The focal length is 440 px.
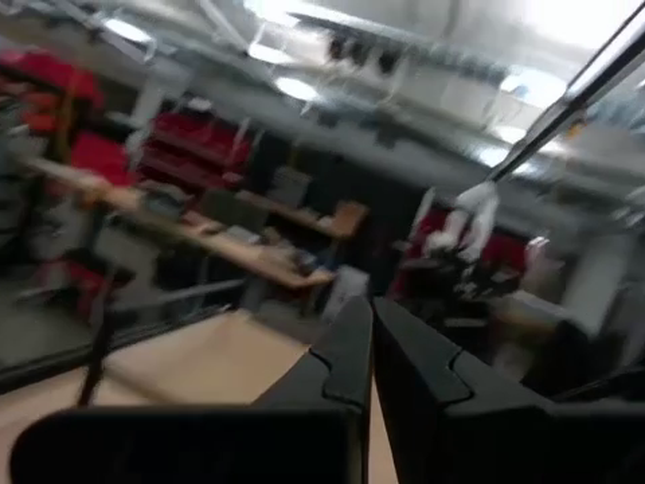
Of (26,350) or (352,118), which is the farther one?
(352,118)

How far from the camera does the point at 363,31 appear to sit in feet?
13.490

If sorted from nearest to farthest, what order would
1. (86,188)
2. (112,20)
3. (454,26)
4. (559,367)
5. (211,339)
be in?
(211,339), (559,367), (86,188), (454,26), (112,20)

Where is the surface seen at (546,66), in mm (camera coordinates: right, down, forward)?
(1908, -1496, 3656)

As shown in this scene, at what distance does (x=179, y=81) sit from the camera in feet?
17.869

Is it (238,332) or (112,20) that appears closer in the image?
(238,332)

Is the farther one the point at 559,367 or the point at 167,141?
the point at 167,141

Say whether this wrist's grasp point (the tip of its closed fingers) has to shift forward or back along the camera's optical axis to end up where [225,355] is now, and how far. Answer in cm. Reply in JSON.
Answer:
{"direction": "forward", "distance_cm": 24.1}

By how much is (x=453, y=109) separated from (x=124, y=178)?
332.5cm

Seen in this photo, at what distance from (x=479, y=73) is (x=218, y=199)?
263.2 cm

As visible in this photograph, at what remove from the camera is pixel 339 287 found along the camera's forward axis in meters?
4.727

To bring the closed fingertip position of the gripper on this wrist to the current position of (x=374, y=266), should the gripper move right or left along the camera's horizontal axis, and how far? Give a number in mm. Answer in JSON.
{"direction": "right", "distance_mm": 586}

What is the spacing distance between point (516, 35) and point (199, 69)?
12.161ft

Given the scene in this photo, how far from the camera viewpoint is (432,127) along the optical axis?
16.523 feet

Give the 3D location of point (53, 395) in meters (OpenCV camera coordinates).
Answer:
(-0.283, 0.162, 0.458)

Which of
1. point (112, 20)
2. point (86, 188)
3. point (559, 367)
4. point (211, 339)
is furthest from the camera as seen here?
point (112, 20)

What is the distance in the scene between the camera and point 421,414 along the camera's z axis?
6.6 cm

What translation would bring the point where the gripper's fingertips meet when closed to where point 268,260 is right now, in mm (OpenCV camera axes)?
(-316, 82, 2336)

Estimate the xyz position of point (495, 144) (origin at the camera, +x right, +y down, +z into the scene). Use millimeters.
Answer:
(1957, -1103, 4887)

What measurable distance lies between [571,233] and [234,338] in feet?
16.883

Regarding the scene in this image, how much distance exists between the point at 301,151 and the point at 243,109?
0.908 meters

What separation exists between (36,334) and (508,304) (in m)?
2.927

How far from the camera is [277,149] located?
5372 mm

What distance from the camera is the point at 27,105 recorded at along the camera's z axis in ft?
9.281

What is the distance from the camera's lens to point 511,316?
9.119 ft

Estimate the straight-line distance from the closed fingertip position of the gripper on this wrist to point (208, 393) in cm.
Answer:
20.9

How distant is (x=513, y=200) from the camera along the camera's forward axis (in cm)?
484.5
